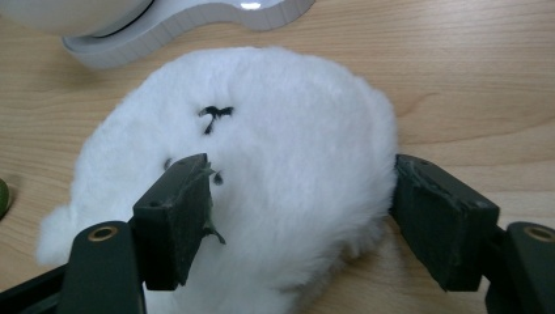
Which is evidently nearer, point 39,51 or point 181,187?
point 181,187

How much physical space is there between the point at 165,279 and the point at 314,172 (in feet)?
0.164

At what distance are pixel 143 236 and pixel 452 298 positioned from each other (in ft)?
0.313

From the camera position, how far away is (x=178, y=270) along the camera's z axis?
0.229ft

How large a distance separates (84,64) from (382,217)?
0.270 metres

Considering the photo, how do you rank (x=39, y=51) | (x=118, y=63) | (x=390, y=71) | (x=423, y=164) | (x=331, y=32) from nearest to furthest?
(x=423, y=164) → (x=390, y=71) → (x=331, y=32) → (x=118, y=63) → (x=39, y=51)

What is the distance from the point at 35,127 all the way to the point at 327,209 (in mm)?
253

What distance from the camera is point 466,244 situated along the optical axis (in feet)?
0.211

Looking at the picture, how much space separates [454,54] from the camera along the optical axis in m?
0.131

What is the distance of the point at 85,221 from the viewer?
127 millimetres

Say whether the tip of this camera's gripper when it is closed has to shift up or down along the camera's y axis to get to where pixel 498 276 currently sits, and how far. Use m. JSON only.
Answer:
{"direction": "down", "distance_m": 0.017}

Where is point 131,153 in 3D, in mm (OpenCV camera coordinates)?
(-67, -2, 131)

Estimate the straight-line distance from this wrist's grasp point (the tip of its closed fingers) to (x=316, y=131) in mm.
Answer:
26

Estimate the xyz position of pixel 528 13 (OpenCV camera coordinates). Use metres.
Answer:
(0.114, -0.065, 0.128)

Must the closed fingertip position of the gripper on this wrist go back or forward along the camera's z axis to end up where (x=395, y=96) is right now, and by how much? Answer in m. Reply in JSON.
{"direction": "forward", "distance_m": 0.019}

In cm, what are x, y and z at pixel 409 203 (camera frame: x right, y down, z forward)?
(3.9, 1.3, 8.2)

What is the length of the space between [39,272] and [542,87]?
0.250 meters

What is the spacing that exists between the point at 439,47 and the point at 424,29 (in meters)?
0.015

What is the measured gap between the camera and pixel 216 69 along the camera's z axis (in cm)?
13.0

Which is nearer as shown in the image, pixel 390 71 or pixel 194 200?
pixel 194 200

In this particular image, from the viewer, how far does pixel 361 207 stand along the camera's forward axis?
8.4 cm

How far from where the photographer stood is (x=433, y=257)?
72 mm

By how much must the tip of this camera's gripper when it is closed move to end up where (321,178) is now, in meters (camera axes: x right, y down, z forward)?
(0.005, -0.002, -0.026)

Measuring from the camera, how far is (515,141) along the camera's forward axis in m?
0.106

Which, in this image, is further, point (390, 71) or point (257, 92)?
point (390, 71)

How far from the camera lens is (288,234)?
83 millimetres

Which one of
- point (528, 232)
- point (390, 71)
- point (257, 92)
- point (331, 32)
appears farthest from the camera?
point (331, 32)
